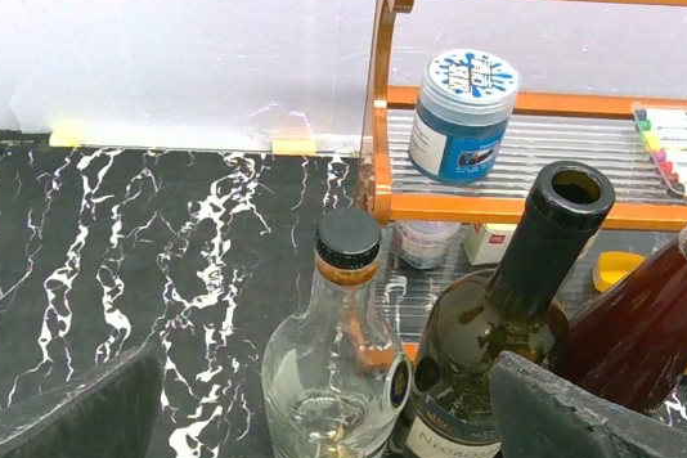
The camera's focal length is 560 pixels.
Q: Suppose someone pokes the dark bottle @ <498, 313> so it slides left in the picture; does it go toward the centre or away from the centre of the frame?
a) toward the centre
b) away from the centre
A: a
Q: Scanning upward from the bottom edge of the image, which of the dark bottle @ <498, 313> or the blue-lidded jar do you hit last?
a) the dark bottle
b) the blue-lidded jar
A: b
Q: To move the blue-lidded jar toward the middle of the image, do I slide it left or right?
a) left
b) right
A: a
Q: If a hand at the photo's centre reaches for the blue-lidded jar, does it go left or right?
a) right
b) left
A: a
Q: Moving sideways at a steady speed, the dark bottle @ <498, 313> would exit the picture slowest by heading which way, right or left?
a) right
b) left
A: b
